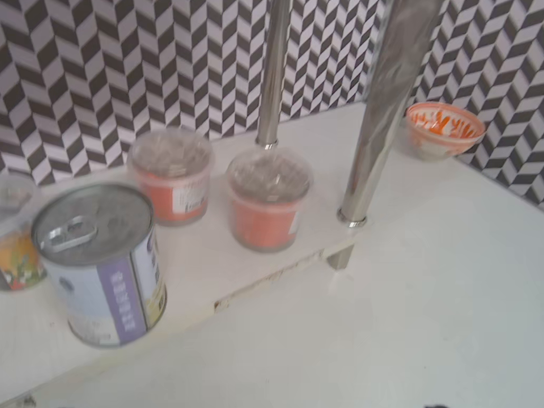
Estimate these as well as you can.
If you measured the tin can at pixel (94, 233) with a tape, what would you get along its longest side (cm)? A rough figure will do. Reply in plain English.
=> About 11 cm, I think.
